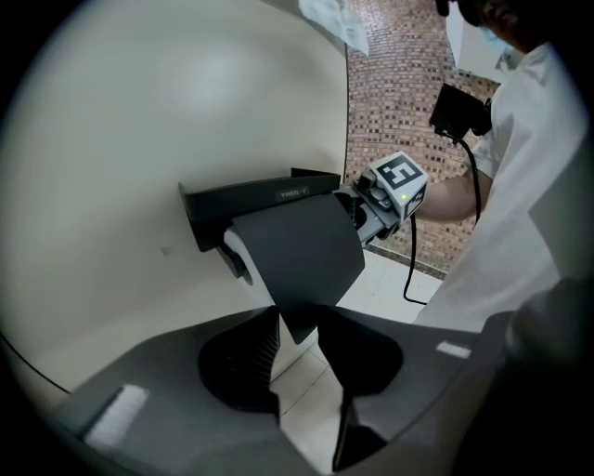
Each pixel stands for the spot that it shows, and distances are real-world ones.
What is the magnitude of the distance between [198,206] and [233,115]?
157 millimetres

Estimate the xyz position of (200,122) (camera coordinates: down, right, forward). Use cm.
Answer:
(-13.4, -11.2, 11.8)

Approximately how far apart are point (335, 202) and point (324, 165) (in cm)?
19.8

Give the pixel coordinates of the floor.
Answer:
(303,409)

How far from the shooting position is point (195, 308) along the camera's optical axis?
0.19m

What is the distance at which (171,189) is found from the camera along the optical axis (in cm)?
12.4

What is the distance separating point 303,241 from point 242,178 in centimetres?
13.7

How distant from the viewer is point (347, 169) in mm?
1718

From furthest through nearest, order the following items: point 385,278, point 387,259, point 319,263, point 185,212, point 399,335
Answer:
point 387,259 > point 385,278 > point 185,212 > point 319,263 > point 399,335

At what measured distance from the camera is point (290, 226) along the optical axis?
0.11 meters

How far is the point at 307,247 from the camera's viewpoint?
116mm

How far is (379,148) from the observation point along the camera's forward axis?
1.34 m

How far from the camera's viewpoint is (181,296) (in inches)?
6.53

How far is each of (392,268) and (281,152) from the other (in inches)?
72.36

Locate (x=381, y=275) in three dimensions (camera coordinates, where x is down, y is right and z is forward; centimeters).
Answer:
(44.6, 97.2, 140.9)

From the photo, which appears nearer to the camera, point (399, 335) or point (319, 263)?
point (399, 335)

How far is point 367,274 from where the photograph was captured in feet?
4.68

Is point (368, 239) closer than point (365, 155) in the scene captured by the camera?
Yes
